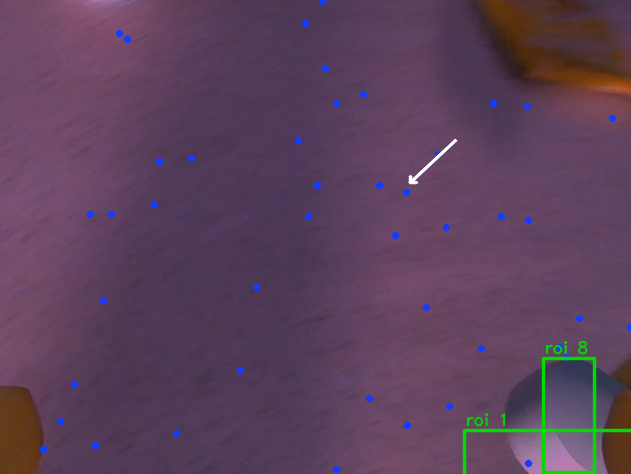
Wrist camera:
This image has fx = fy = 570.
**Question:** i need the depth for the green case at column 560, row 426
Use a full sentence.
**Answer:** The camera sees the green case at column 560, row 426 at a depth of 6.7 inches.

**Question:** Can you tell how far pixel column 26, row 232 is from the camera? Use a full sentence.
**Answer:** The depth of pixel column 26, row 232 is 10.4 inches.

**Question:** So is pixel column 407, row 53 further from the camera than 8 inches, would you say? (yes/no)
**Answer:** yes

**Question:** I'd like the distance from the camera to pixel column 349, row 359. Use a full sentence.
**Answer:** The distance from the camera to pixel column 349, row 359 is 10.8 inches.

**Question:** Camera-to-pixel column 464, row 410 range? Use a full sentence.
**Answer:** The estimated depth of pixel column 464, row 410 from the camera is 10.9 inches.

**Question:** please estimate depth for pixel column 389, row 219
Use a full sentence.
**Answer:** From the lens, pixel column 389, row 219 is about 13.0 inches away.

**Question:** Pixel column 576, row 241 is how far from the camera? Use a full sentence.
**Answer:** Pixel column 576, row 241 appears at a camera distance of 14.3 inches.

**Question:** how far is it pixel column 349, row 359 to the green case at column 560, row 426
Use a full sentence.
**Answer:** The distance from pixel column 349, row 359 to the green case at column 560, row 426 is 4.7 inches.

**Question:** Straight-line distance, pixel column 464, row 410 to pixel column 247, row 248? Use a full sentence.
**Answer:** The 3D distance between pixel column 464, row 410 and pixel column 247, row 248 comes to 5.2 inches.

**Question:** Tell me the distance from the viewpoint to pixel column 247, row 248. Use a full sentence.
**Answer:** From the viewpoint of this photo, pixel column 247, row 248 is 11.5 inches away.

